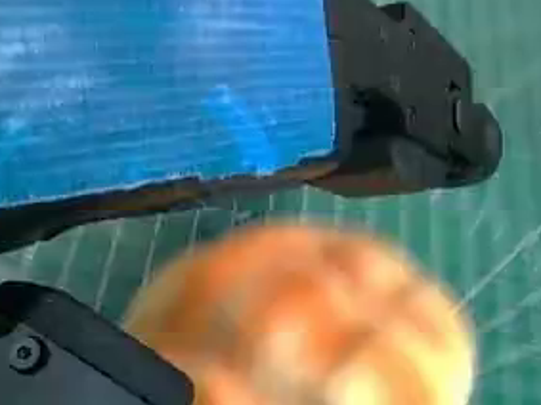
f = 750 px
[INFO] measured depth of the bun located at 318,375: 123 millimeters
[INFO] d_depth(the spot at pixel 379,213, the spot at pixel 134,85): 137 millimeters
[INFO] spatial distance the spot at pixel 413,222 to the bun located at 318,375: 91 millimeters
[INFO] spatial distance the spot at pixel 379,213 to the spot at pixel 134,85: 144 millimeters
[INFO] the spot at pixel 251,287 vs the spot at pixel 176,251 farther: The spot at pixel 176,251
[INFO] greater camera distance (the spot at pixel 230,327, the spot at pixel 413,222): The spot at pixel 413,222
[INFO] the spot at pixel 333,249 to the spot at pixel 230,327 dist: 29 millimeters
